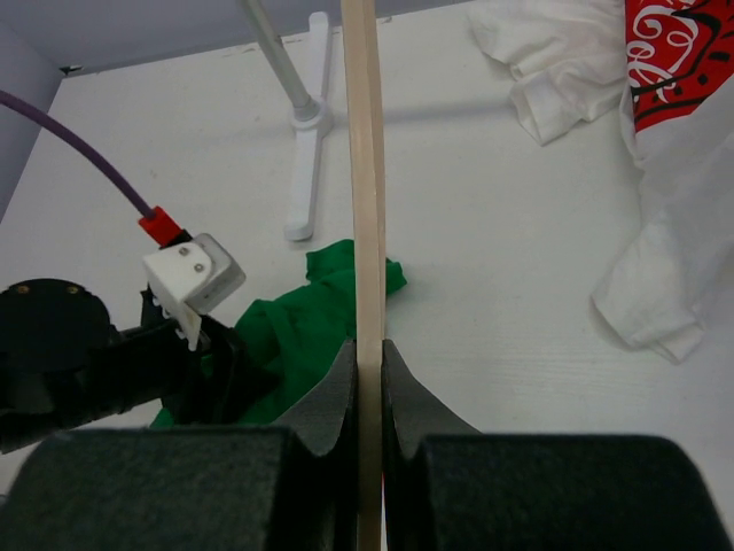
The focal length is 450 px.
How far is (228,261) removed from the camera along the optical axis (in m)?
0.304

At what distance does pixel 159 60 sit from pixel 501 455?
946 mm

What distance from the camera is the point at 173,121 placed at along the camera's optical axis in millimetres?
719

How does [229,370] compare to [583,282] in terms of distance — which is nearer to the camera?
[229,370]

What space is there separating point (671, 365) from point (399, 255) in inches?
11.21

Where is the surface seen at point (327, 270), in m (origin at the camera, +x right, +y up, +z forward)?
(-0.056, 0.014, 0.518)

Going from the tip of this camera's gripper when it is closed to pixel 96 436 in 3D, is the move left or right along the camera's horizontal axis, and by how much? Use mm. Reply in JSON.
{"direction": "left", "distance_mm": 20}

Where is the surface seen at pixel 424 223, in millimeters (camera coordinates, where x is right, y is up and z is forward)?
(56, 68, 522)

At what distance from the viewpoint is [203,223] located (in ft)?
2.038

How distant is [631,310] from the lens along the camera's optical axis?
0.396 meters

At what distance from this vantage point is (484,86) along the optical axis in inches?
22.22

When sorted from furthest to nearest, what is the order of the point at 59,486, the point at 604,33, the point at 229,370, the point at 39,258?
the point at 39,258 → the point at 604,33 → the point at 229,370 → the point at 59,486

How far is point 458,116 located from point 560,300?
0.866ft

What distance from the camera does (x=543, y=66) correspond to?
52.2 cm

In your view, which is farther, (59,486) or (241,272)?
(241,272)

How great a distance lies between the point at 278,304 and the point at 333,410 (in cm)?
38.2

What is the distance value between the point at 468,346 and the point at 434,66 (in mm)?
383

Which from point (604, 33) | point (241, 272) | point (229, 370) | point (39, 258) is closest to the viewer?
point (241, 272)

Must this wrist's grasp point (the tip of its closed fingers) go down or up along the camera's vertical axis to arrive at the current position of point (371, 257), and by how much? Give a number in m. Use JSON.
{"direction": "up", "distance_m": 0.025}

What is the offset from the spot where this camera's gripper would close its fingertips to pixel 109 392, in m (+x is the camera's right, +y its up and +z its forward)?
(-0.169, -0.052, 0.136)

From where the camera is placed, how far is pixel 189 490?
3.1 cm

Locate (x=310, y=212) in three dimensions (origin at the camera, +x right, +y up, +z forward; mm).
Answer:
(-81, 85, 554)

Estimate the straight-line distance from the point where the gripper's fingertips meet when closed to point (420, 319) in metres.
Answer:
0.337

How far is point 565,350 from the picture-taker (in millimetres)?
429

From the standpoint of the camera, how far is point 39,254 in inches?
27.58

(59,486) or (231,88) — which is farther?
(231,88)

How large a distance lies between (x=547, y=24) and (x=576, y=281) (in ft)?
1.019
